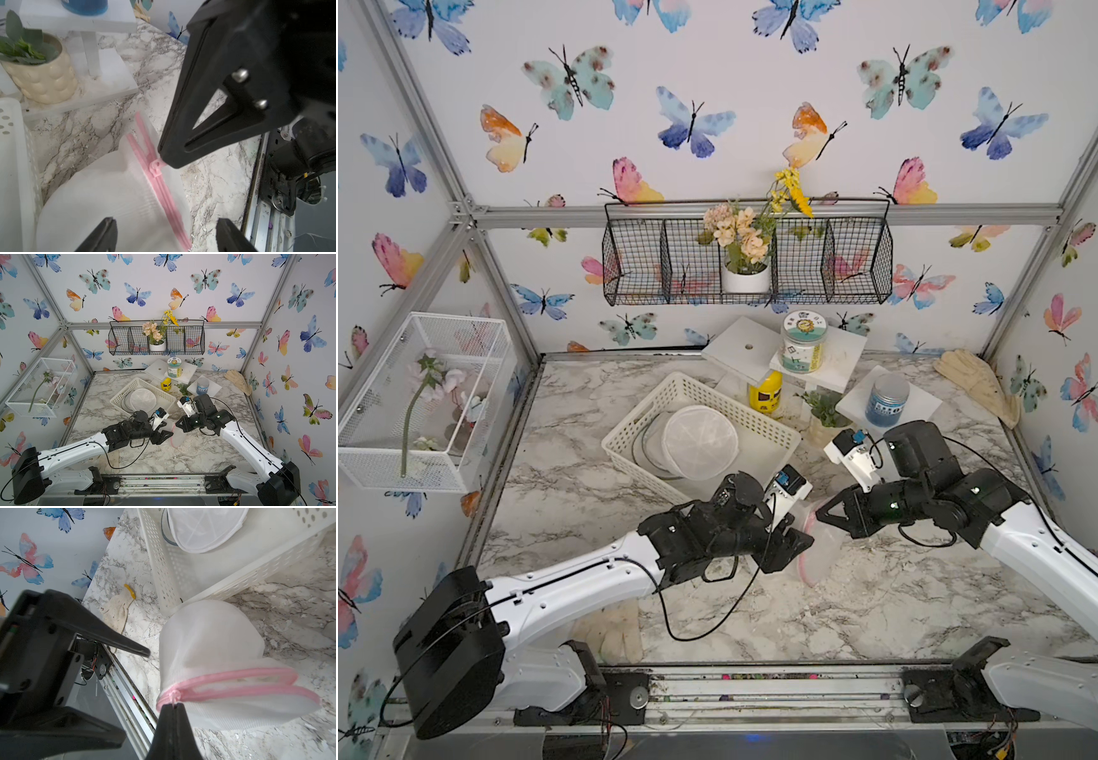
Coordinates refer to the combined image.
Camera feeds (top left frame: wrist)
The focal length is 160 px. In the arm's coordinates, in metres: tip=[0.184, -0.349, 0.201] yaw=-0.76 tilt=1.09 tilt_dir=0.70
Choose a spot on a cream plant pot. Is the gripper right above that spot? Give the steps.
Cream plant pot: at (44, 81)
Going straight down, the gripper lands at: (140, 242)
Error right in the picture ~ -0.182 m
Error up in the picture ~ 0.208 m
Picture right, in the arm's axes = (cos(yaw), sin(yaw)) = (cos(-0.76), sin(-0.76)) = (0.725, -0.689)
Picture up, in the arm's axes = (-sin(yaw), cos(yaw)) = (0.689, 0.725)
Move = error right * picture right + error up * picture up = -0.182 * (0.725, -0.689) + 0.208 * (0.689, 0.725) = (0.011, 0.276) m
Goal = tip + move = (0.184, -0.349) + (0.011, 0.276) = (0.195, -0.073) m
Distance to move = sqrt(0.011**2 + 0.276**2) = 0.276 m
Lined up (within 0.02 m)? 0.276 >= 0.02, so no
